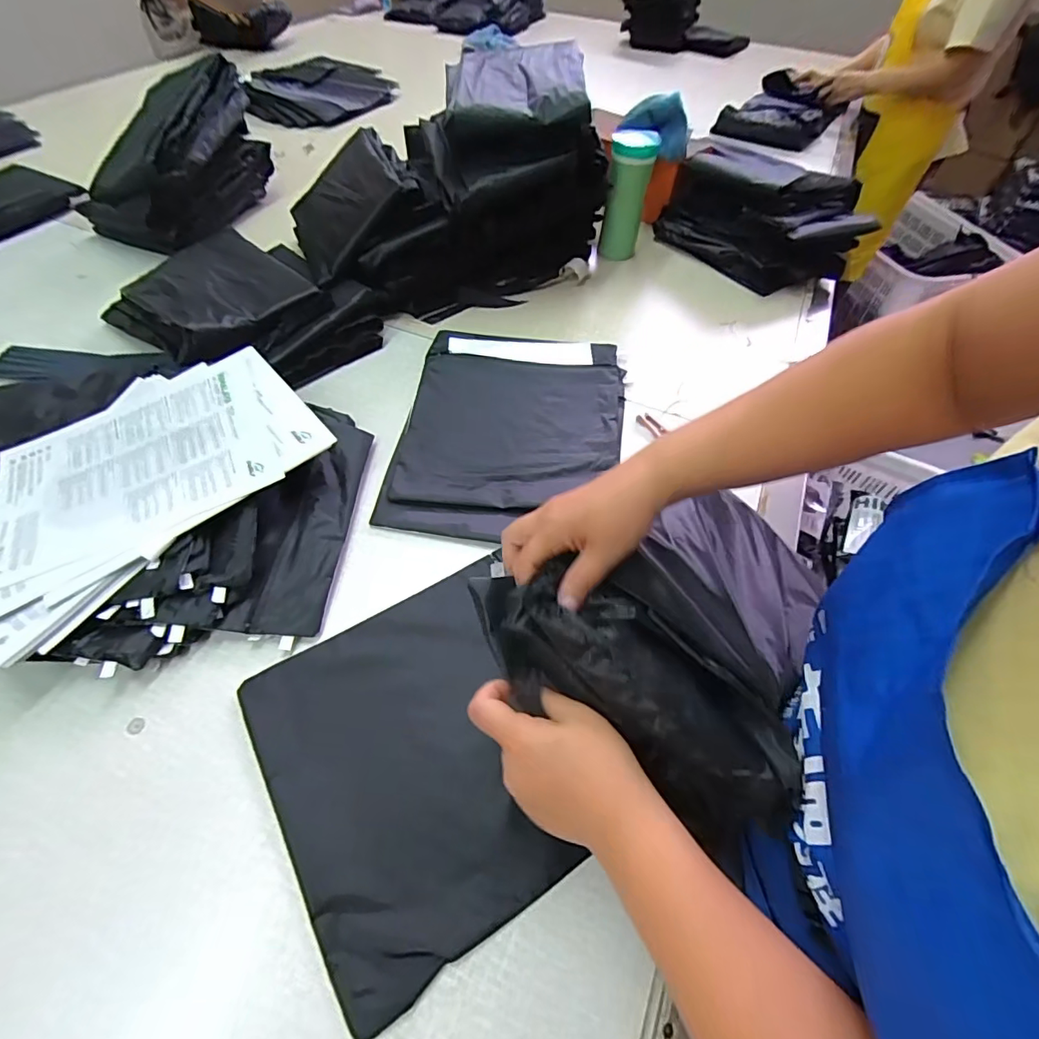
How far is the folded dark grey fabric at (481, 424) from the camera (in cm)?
65.7
